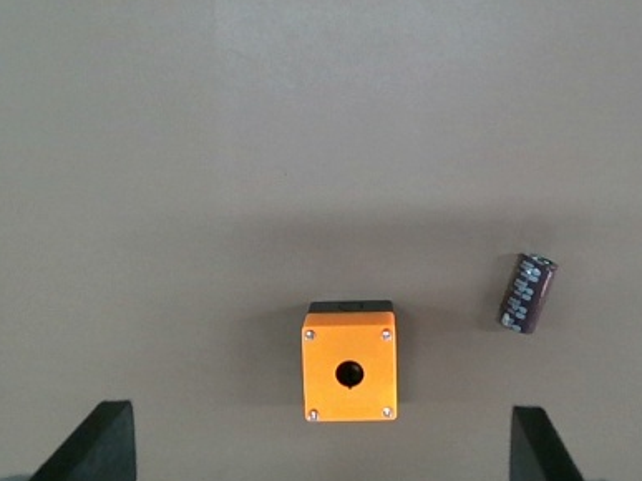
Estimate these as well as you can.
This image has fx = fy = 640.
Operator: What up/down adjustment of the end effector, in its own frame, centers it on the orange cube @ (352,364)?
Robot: 4.7 in down
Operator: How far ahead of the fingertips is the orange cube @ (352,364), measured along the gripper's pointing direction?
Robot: 13.1 in
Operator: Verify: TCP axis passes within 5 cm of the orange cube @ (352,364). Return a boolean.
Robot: False
